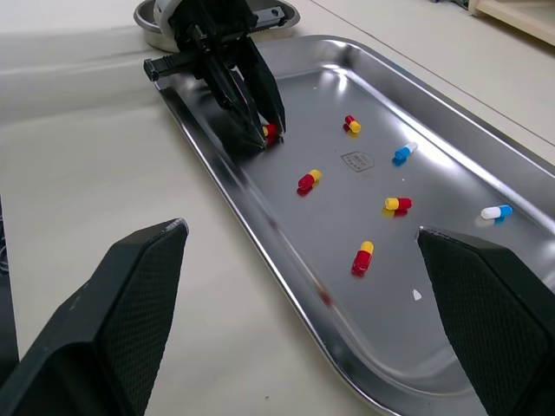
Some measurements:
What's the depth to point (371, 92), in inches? That's 12.7 in.
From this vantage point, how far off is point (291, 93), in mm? I'd say 307 mm.
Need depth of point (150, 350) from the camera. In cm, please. Depth: 7.3 cm.
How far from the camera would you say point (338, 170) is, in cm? Its depth is about 24.5 cm.
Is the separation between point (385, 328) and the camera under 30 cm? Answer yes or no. Yes
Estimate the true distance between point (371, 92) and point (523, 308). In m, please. Estimated: 0.295 m.
